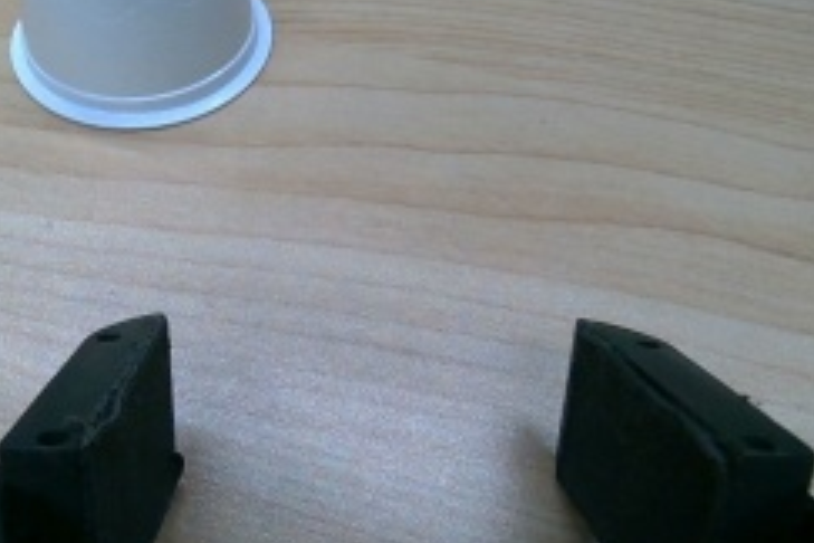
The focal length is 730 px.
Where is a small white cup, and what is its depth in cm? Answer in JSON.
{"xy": [142, 38], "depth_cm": 12.8}
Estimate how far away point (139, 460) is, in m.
0.078
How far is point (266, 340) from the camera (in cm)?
11.7
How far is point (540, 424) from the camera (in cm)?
11.0
